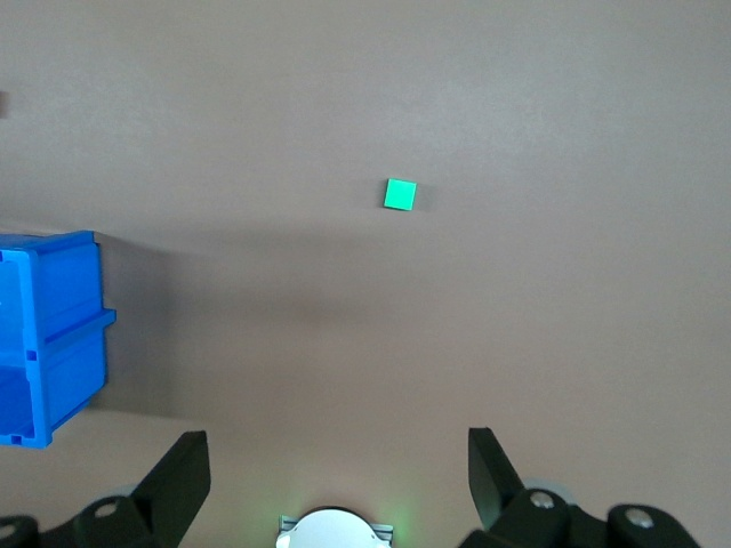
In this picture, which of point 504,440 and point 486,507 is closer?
point 486,507

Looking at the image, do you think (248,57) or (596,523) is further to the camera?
(248,57)

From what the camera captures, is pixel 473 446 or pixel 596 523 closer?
pixel 596 523

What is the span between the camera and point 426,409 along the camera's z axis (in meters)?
0.659

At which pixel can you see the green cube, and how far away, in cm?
[399,194], 56.1 cm

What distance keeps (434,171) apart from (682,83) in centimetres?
31.3

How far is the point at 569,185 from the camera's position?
56.8 cm

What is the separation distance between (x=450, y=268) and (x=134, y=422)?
0.552m

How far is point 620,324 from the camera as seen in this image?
608 millimetres

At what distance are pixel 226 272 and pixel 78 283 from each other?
194mm

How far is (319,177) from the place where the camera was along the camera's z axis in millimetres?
588

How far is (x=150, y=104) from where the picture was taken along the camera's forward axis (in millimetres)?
580

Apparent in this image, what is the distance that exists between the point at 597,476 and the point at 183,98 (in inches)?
31.67

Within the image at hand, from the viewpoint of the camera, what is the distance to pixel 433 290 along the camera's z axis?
61.5 centimetres

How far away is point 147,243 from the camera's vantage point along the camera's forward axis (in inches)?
24.68

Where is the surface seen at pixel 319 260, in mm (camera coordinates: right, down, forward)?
(-68, -21, 615)

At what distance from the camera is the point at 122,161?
60.1cm

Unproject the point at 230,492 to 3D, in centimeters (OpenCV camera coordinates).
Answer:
(-22.6, 35.6, 71.9)
